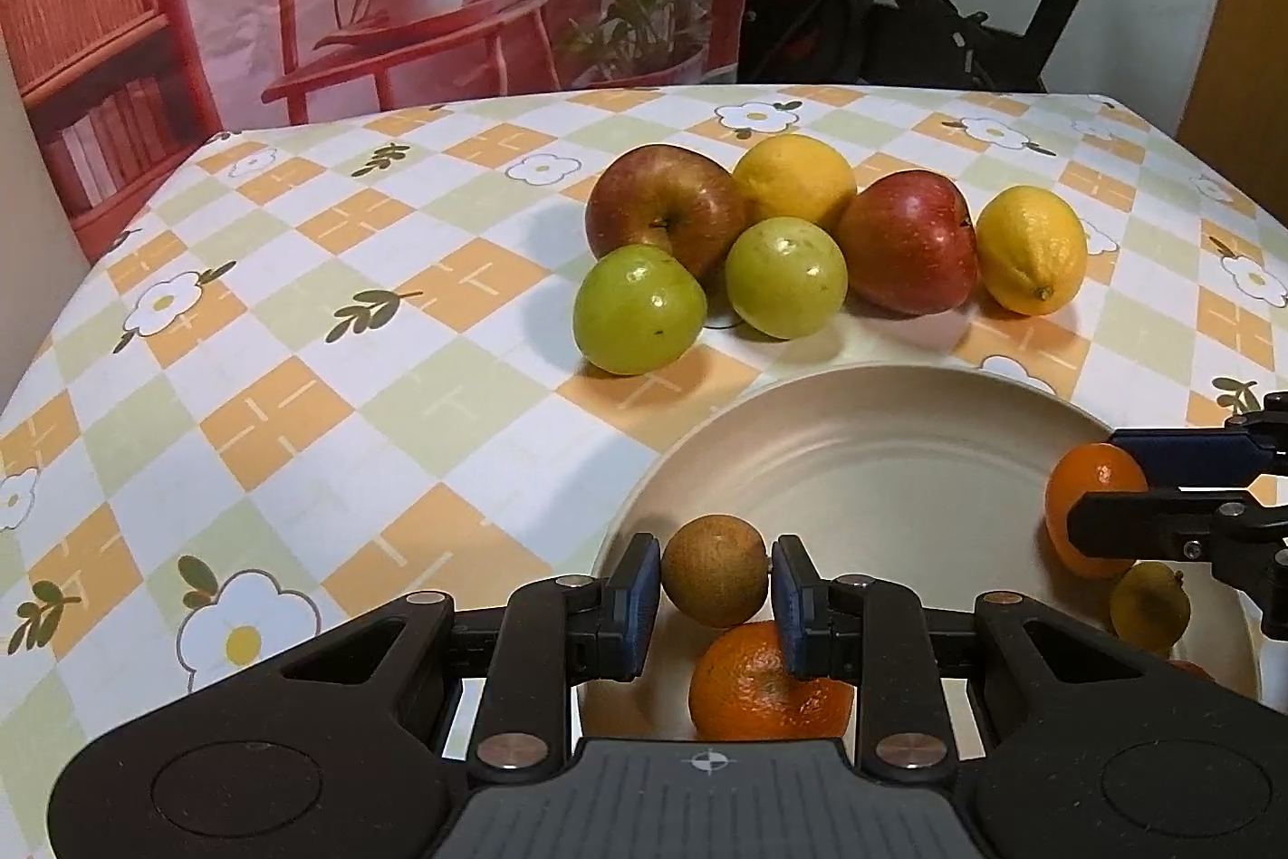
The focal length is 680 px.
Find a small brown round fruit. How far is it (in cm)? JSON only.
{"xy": [716, 548], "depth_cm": 15.2}
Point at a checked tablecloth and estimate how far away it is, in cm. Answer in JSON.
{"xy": [363, 286], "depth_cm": 29.3}
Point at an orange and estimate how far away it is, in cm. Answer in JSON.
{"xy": [769, 688], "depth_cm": 13.3}
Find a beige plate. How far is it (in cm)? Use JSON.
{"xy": [869, 413], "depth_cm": 22.4}
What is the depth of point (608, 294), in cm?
23.1
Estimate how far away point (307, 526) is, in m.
0.200
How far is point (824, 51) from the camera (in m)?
1.285
